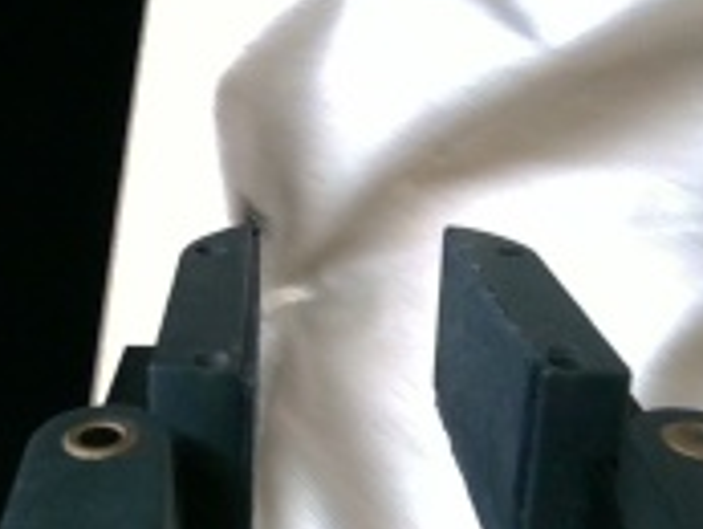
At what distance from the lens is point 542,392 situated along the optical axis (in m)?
0.07

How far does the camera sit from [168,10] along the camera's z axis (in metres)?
0.60

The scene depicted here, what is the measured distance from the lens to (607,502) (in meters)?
0.08

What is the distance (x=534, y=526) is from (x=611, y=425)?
0.01m

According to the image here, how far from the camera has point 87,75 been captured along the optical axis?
1.15 metres

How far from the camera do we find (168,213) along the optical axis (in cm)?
58.8

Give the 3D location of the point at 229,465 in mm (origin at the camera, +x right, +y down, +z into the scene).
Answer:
(-11, 18, 77)

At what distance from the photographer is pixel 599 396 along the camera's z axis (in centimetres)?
7.5

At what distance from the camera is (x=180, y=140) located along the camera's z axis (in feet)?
1.91

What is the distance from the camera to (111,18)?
116.6cm

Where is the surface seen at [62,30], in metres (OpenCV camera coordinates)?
(-0.380, -0.307, 1.126)

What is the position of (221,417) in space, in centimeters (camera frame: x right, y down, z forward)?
(-1.1, 1.3, 7.6)

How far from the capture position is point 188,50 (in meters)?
0.58
